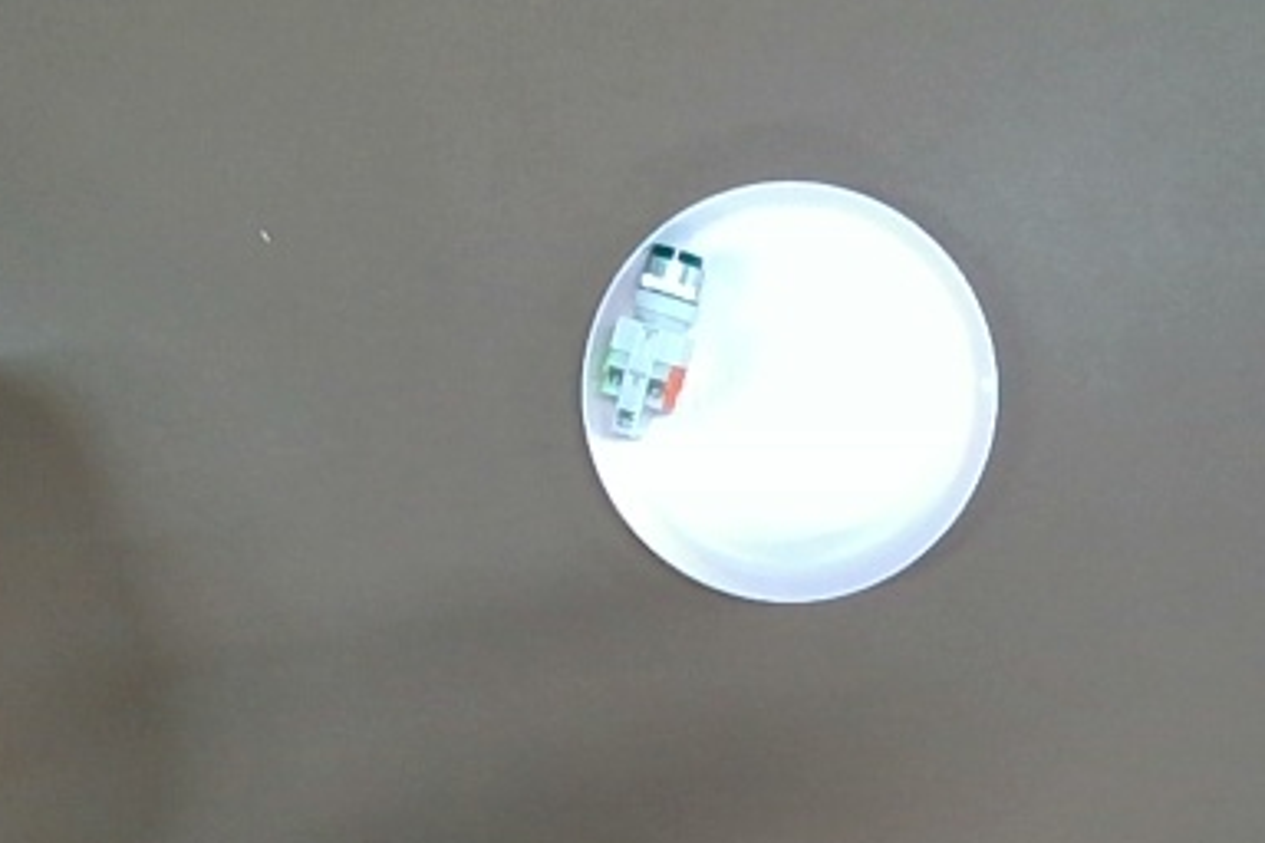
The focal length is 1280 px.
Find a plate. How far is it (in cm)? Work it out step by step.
Location: (818, 452)
Endpoints: (788, 182), (788, 600)
Span in the image = 600 - 182 = 418 px
Actual span ≈ 18.5 cm
Distance from the camera = focal length · actual span / span in the image = 1280 · 18.5 / 418 = 56.7 cm
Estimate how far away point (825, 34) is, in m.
0.554
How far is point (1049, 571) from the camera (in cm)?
59.0
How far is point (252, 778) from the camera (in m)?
0.623
